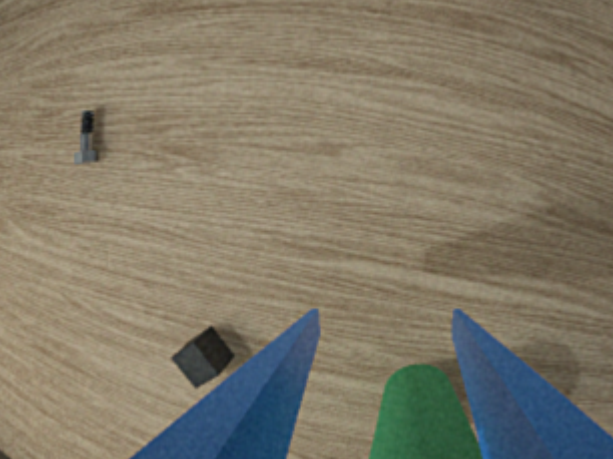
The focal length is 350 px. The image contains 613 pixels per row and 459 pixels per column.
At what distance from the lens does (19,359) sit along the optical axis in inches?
13.22

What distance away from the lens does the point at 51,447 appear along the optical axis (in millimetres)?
368

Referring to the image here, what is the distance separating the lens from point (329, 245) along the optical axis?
21.6 centimetres

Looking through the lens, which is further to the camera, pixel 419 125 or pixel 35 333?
pixel 35 333

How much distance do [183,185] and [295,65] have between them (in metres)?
0.107

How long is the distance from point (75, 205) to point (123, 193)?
0.204 feet

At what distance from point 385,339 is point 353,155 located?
4.71 inches

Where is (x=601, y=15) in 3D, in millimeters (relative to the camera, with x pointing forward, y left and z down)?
(146, -187, -157)

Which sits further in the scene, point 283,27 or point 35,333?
point 35,333

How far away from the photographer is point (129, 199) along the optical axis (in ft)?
0.805

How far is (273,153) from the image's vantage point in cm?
21.4

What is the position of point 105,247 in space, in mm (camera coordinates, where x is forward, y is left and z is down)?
(259, 167, 10)

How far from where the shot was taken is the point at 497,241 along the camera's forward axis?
0.191 metres

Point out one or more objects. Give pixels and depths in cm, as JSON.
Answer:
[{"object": "bolt", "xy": [87, 141], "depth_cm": 23.3}, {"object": "cup", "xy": [415, 443], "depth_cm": 13.2}, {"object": "cube", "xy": [203, 357], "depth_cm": 21.9}]

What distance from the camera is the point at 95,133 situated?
0.804 feet

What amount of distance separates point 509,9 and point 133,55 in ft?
0.861

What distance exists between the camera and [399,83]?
0.190 meters
